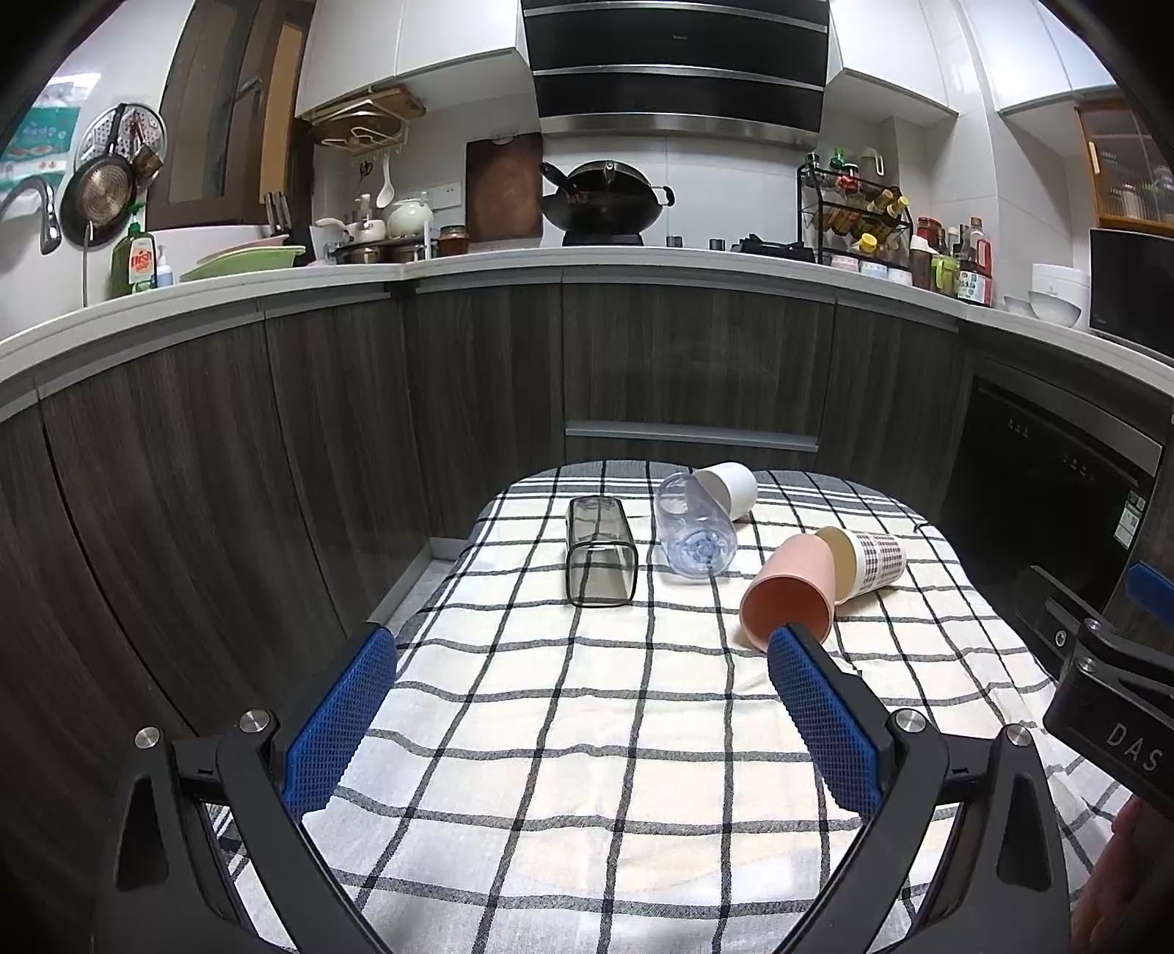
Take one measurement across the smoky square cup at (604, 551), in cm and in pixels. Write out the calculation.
Physical size ≈ 5.6 cm
Edges: (566, 551), (636, 551)
Apparent size = 636 − 566 = 70 px
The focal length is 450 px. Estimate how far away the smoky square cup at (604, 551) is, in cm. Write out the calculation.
Depth = focal length × physical size ÷ apparent size = 450 × 5.6 ÷ 70 = 36.0 cm
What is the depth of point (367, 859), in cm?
16.4
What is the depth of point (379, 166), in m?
1.15
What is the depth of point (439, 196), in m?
1.26
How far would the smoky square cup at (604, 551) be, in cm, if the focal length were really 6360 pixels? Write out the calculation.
Depth = focal length × physical size ÷ apparent size = 6360 × 5.6 ÷ 70 = 508.8 cm
